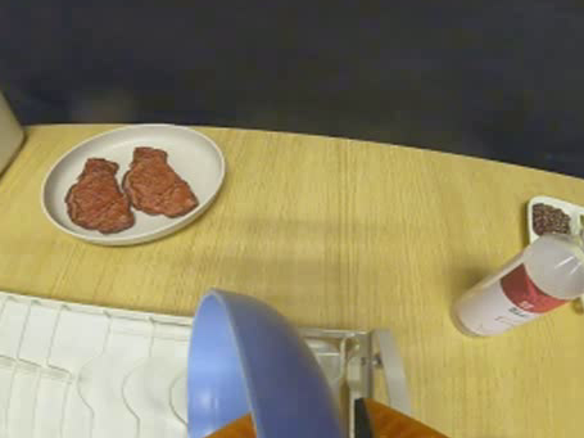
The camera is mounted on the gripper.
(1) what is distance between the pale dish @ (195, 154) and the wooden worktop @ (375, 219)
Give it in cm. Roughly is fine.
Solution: 21 centimeters
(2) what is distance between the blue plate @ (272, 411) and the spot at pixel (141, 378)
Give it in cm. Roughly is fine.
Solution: 26 centimeters
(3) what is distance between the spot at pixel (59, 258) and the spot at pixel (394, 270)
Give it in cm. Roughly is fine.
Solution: 33 centimeters
